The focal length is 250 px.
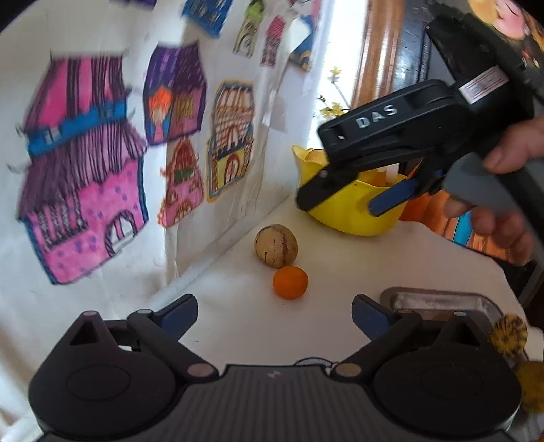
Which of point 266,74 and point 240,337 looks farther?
point 266,74

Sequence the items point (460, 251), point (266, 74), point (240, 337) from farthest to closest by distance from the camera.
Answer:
point (460, 251), point (266, 74), point (240, 337)

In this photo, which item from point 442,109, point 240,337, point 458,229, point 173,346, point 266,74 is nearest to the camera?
point 173,346

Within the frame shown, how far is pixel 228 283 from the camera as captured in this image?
246 millimetres

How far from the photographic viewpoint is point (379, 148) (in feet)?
0.41

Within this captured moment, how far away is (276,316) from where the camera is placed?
0.22m

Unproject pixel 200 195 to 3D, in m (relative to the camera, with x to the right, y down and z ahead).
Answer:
(-0.057, -0.032, 0.191)

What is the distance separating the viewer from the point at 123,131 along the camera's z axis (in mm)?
107

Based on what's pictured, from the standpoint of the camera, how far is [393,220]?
36.6cm

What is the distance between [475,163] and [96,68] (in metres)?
0.21

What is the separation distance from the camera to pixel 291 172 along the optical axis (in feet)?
1.42

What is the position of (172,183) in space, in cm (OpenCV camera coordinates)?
(-6.7, -3.4, 15.4)

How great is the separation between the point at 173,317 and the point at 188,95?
0.13 meters

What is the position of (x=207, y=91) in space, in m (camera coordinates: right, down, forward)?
(-0.048, -0.105, 0.158)

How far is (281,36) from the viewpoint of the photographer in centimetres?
21.8

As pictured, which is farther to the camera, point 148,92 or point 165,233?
point 165,233

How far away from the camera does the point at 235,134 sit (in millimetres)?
216

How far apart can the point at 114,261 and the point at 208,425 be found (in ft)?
0.40

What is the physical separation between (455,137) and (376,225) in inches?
9.90

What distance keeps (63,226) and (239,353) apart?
0.15m

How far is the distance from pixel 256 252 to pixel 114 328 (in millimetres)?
210

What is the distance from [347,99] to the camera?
430mm

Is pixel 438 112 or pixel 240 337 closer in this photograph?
pixel 438 112
